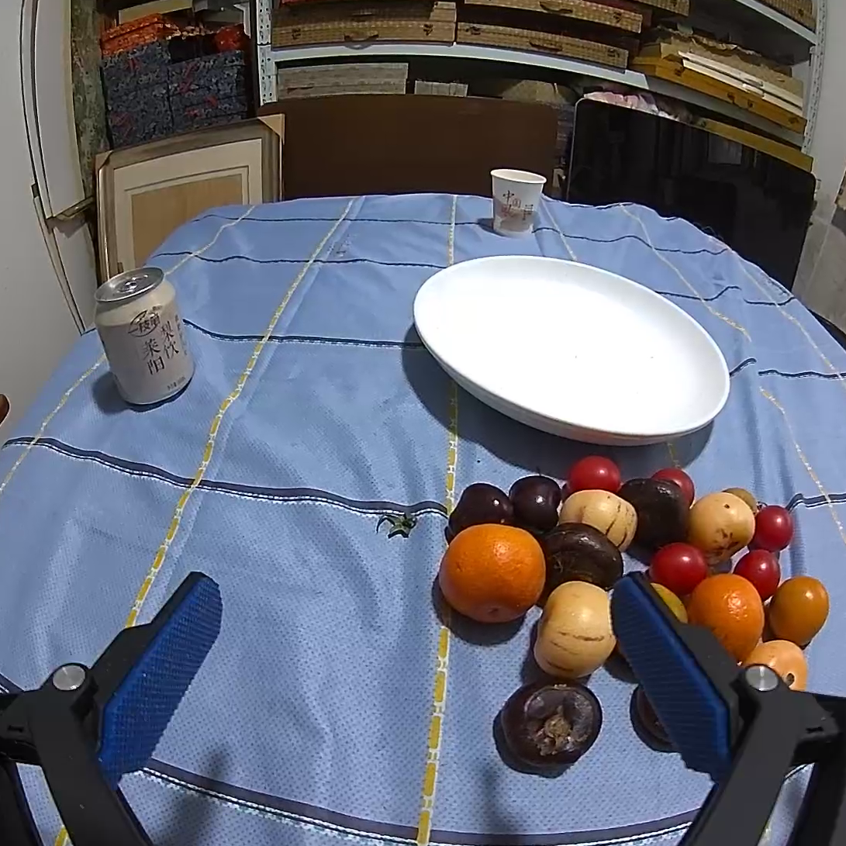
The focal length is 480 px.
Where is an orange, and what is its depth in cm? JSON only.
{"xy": [492, 572], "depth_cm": 18.7}
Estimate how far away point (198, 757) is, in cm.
15.3
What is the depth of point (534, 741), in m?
0.155
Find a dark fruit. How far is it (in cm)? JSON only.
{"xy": [551, 722], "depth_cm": 15.9}
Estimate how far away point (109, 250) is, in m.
1.248
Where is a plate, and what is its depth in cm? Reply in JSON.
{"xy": [569, 346], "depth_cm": 37.4}
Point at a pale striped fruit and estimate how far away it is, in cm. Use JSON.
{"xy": [573, 629], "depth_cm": 17.2}
